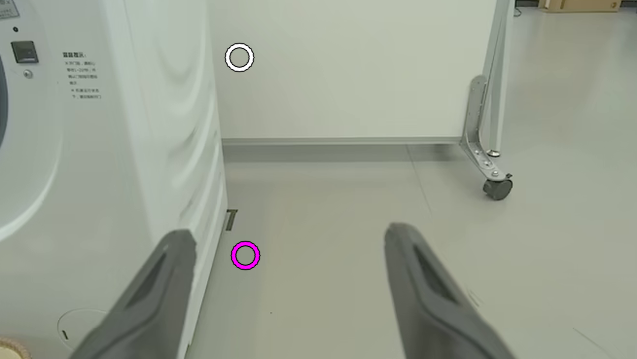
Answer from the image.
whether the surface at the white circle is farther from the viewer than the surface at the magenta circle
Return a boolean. true
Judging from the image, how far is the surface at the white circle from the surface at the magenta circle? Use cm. 46.4
